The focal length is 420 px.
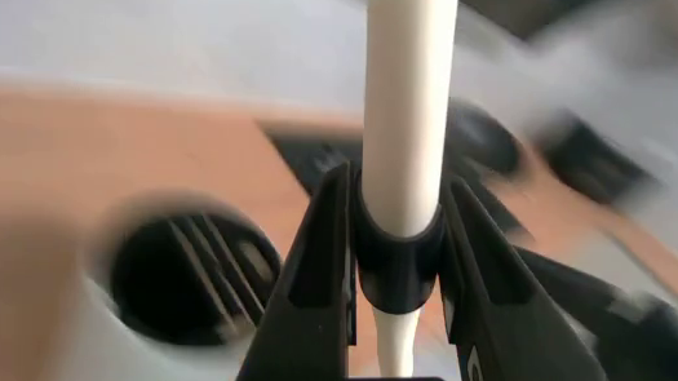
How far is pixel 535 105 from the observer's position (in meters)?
1.497

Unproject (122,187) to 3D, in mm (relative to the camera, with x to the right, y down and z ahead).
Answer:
(-298, -3, 590)

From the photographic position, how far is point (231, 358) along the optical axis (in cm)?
28.3

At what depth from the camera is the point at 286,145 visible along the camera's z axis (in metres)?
0.923

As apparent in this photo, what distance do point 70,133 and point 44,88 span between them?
0.102m

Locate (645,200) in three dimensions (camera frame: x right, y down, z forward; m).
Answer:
(0.991, 0.033, 1.295)

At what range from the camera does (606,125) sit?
4.340ft

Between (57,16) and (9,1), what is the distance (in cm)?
5.3

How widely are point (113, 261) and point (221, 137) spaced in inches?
21.56

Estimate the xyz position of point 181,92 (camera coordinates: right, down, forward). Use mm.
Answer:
(-302, -188, 824)

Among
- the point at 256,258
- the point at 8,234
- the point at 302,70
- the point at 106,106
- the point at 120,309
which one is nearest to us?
the point at 120,309

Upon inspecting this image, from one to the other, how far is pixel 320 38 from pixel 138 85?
15.06 inches

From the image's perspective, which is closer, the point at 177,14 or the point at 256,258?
the point at 256,258

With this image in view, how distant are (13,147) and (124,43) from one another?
0.803ft

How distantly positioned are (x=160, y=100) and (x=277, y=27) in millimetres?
261

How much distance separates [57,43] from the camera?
0.641 metres

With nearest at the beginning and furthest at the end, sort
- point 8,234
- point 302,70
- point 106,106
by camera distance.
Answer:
point 8,234 → point 106,106 → point 302,70

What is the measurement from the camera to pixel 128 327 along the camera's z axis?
0.888 ft

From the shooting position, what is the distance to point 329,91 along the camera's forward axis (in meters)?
1.076

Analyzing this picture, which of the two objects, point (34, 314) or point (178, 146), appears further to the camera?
point (178, 146)

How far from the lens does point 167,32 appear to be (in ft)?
2.370

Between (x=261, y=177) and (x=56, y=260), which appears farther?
(x=261, y=177)

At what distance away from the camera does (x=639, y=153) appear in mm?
1311
